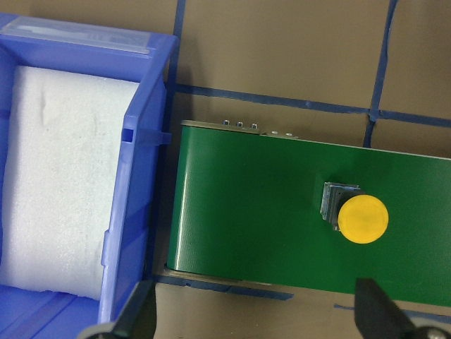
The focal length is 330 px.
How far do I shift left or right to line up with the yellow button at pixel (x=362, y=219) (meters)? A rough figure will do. It's 0.10 m right.
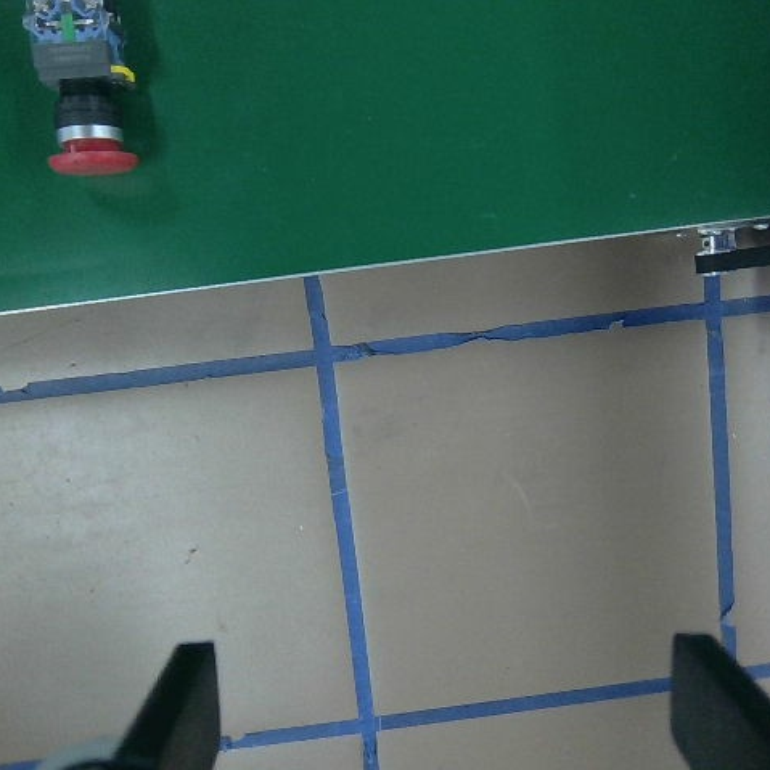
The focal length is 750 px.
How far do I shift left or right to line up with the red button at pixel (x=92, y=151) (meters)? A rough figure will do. It's 0.14 m left.
